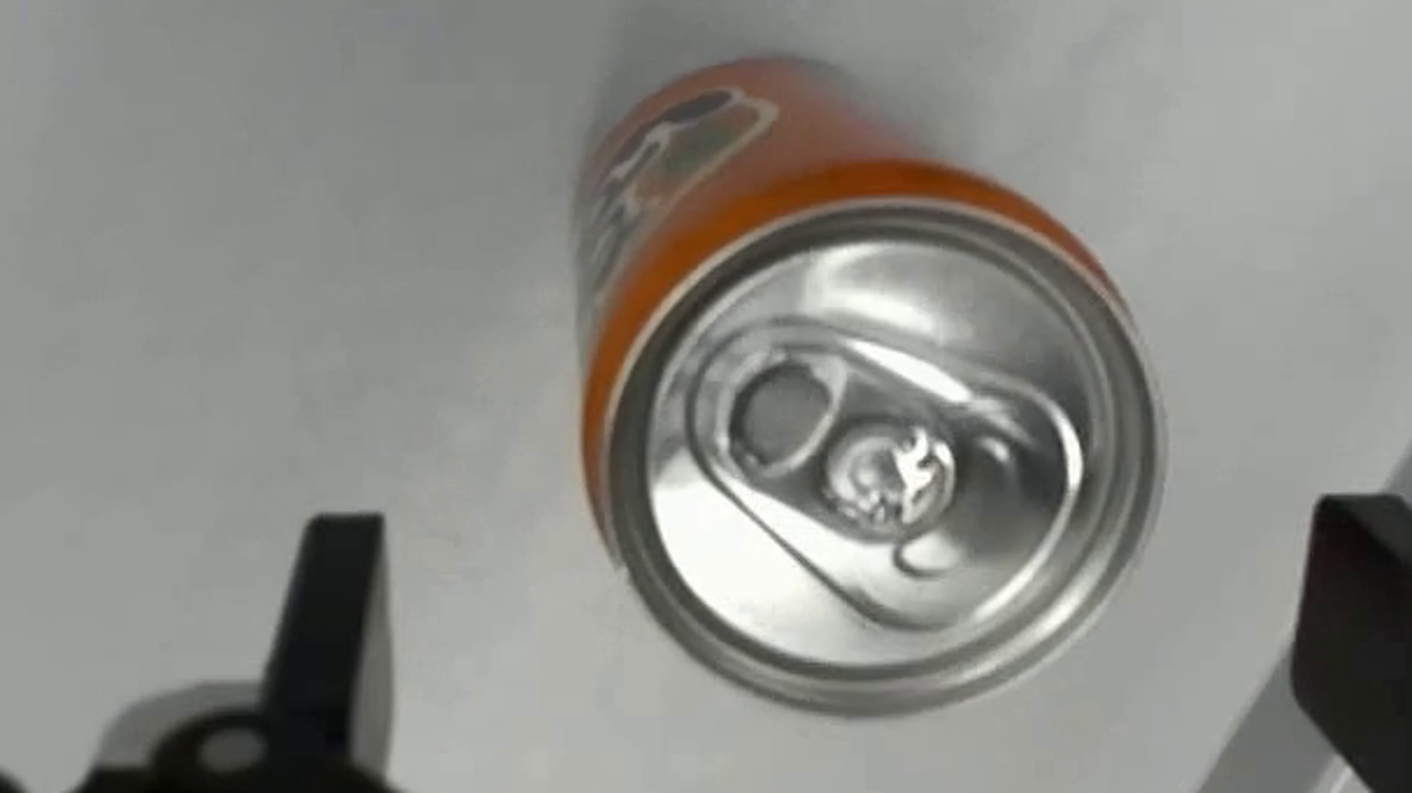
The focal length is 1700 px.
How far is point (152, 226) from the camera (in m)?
0.26
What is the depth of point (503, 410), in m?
0.27
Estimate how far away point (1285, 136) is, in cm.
25.5
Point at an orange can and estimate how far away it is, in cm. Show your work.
Pixel: (868, 373)
Endpoints: (585, 392), (1150, 375)
Size in the image = √((1150 - 585)² + (392 - 375)²) = 565 px
Actual size ≈ 5.4 cm
Depth = focal length · actual size / size in the image = 1700 · 5.4 / 565 = 16.2 cm
